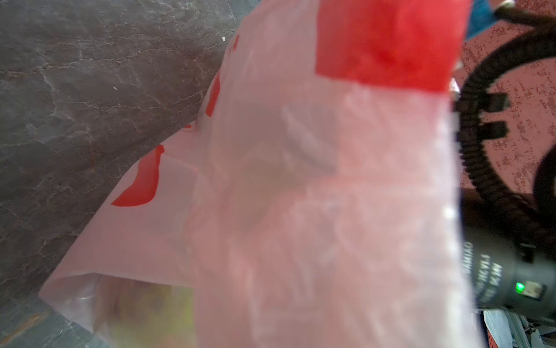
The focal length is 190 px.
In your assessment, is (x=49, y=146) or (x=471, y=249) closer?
(x=471, y=249)

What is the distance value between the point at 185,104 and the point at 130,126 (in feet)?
0.213

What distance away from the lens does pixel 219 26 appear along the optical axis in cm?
30.0

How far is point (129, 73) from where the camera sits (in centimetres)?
21.5

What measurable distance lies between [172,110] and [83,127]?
0.081 metres

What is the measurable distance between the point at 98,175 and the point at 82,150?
2.5 cm

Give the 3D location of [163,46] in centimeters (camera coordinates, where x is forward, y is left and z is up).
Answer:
(24.3, 14.0, 14.7)

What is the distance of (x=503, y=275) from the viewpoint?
0.084 meters

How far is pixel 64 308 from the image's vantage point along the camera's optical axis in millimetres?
148

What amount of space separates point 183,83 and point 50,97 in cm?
11.9

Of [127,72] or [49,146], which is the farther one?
[127,72]

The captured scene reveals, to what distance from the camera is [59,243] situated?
0.518 feet

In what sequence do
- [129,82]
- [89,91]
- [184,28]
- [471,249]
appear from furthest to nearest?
[184,28]
[129,82]
[89,91]
[471,249]

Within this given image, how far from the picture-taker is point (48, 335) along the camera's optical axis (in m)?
0.144

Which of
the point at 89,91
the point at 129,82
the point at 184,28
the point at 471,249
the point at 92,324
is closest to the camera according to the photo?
the point at 471,249

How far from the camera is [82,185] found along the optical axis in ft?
0.569

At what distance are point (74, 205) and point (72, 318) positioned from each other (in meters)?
0.082

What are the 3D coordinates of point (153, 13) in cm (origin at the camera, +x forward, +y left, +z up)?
(24.6, 15.4, 18.7)

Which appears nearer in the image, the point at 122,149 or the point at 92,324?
the point at 92,324

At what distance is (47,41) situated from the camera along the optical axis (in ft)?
0.597

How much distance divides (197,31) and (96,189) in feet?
0.756

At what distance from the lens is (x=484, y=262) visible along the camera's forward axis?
0.278 feet

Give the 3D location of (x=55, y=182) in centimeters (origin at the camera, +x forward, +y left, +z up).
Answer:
(16.4, 18.6, -0.8)
